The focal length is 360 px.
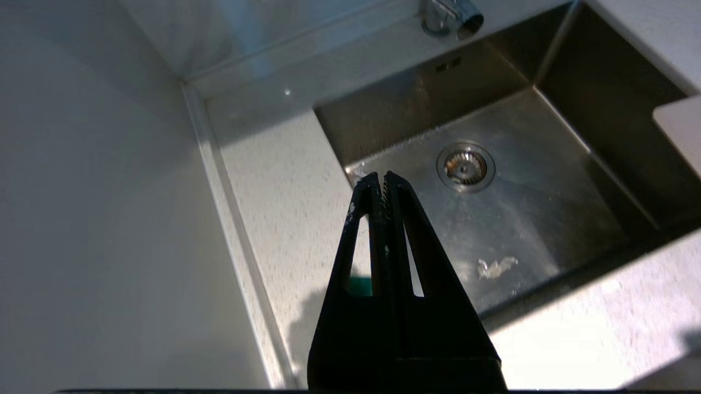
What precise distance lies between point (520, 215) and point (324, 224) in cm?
41.7

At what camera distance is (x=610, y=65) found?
0.603m

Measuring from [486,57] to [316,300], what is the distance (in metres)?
0.498

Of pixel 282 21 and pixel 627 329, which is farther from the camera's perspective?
pixel 282 21

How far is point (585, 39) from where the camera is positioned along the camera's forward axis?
0.624 meters

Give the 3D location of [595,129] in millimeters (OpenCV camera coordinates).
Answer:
(468, -141, 675)

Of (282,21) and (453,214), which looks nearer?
(282,21)

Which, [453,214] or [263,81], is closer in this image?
[263,81]

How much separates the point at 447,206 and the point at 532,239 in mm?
161

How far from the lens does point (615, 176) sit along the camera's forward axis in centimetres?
66.8

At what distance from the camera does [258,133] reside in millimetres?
490

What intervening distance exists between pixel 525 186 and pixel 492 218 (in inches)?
3.75

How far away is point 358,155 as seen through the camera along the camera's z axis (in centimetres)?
69.9

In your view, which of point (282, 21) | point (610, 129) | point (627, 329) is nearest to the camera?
point (627, 329)

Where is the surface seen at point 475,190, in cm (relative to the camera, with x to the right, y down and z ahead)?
(24.5, -2.4, 69.4)

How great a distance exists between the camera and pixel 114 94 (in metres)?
0.302

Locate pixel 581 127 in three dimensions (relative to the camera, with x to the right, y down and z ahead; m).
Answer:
(0.459, -0.150, 0.702)

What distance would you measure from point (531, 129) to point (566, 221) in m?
0.206

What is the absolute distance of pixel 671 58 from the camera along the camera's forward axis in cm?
52.3

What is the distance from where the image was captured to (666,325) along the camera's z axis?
1.265 feet

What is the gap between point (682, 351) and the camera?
0.375 meters

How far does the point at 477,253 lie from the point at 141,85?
1.853ft

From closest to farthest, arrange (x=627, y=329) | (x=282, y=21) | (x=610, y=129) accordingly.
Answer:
(x=627, y=329) < (x=282, y=21) < (x=610, y=129)
